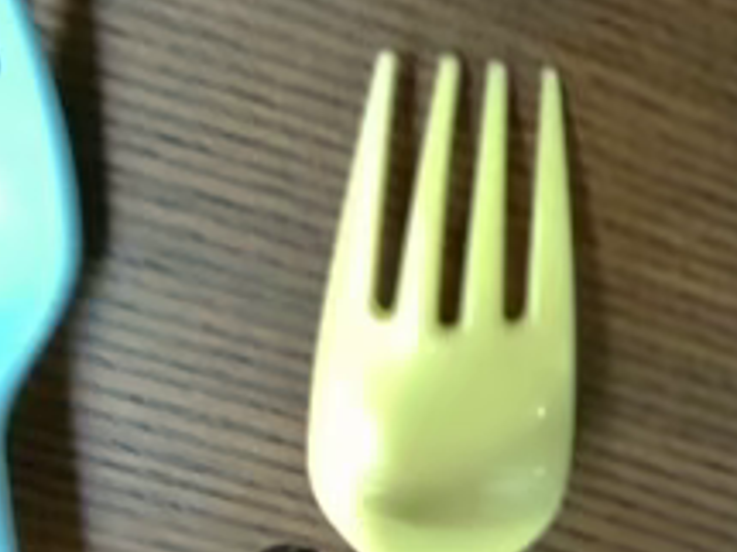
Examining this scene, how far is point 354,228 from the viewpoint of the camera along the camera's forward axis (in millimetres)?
113

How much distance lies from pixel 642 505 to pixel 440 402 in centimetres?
2.8

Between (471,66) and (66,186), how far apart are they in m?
0.040

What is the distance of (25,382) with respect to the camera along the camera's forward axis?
0.419 ft

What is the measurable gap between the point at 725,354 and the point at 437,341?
3.1 cm

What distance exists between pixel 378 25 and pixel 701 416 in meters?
0.054

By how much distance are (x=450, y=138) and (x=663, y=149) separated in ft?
0.069

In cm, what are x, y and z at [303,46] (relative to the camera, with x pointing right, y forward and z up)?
(-0.6, 10.9, 2.2)

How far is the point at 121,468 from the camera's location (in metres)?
0.130

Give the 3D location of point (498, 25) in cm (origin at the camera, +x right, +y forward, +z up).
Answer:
(1.3, 10.5, 2.4)

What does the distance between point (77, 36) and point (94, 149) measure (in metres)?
0.011

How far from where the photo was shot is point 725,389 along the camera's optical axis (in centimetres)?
11.6

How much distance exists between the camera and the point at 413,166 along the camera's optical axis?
112 mm

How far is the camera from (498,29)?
0.346 ft

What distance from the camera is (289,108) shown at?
0.367 ft

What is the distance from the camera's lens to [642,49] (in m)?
0.104

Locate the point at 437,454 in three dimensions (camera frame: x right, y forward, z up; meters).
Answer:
(0.007, 0.115, -0.018)

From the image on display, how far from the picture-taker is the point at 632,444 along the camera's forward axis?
0.120 metres
